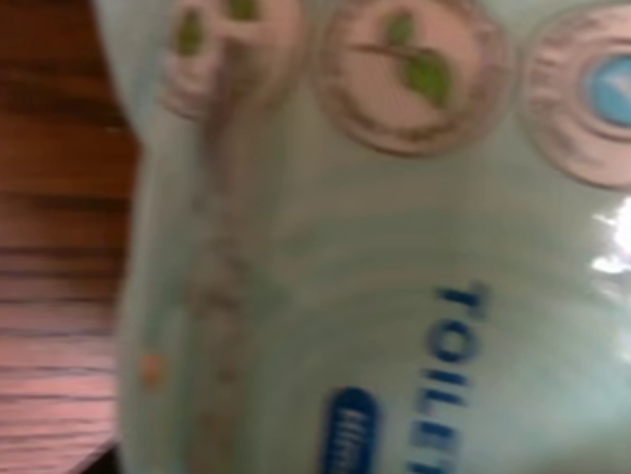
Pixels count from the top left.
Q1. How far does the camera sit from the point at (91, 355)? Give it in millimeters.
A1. 95 mm.

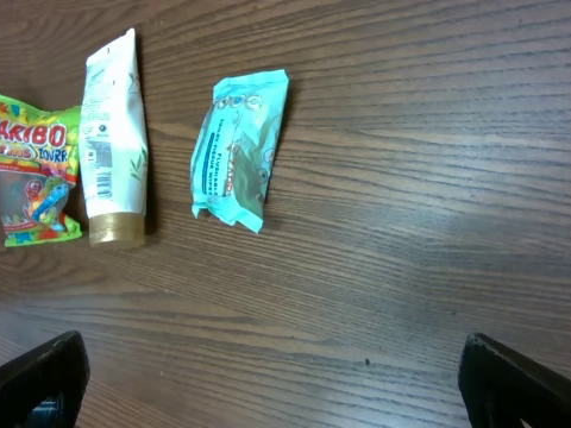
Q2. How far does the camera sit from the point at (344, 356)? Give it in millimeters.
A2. 300 mm.

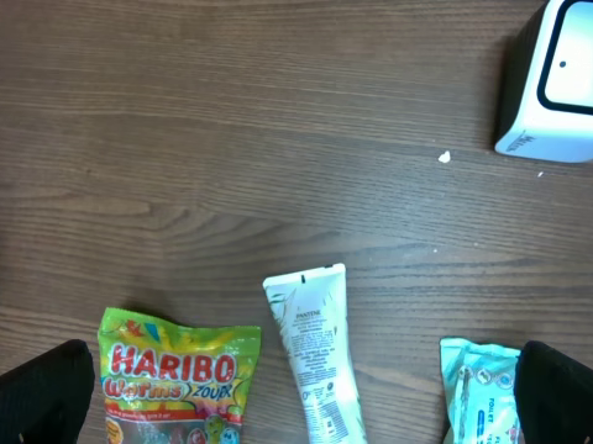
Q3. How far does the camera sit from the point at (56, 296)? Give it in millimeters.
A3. 396 mm.

